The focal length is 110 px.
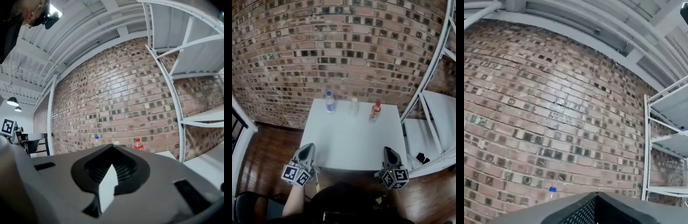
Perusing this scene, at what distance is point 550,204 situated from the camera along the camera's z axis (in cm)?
6.9

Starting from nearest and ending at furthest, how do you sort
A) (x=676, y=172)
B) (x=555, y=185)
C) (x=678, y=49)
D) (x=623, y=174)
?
(x=555, y=185) → (x=623, y=174) → (x=676, y=172) → (x=678, y=49)

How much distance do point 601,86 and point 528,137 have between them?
2.457 ft

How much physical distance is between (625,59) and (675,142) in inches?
49.25

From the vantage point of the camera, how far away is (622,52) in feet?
5.466

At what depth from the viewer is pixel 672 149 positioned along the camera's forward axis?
2.808ft

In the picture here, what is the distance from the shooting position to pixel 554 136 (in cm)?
67.3

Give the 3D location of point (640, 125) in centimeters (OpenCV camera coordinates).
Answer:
(64.3, 11.9, 93.8)

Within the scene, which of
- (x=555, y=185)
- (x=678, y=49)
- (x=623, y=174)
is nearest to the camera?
(x=555, y=185)

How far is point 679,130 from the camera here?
1.802 feet

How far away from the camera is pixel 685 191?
33.4 centimetres

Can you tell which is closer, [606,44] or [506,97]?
[506,97]

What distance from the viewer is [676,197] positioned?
670 millimetres

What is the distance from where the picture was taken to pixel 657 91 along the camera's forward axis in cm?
136.4

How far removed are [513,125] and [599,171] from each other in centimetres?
62.7

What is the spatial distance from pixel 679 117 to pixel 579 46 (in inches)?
57.80

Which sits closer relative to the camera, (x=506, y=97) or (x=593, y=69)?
(x=506, y=97)

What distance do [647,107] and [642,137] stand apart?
0.348 meters

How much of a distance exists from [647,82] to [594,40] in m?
0.929

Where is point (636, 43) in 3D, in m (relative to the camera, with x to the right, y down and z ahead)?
(0.714, -0.916, 1.163)

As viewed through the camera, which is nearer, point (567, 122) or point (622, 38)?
point (567, 122)

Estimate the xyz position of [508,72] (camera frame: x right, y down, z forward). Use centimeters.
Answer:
(-51.8, -31.2, 78.6)

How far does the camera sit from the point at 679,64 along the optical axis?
3.634ft
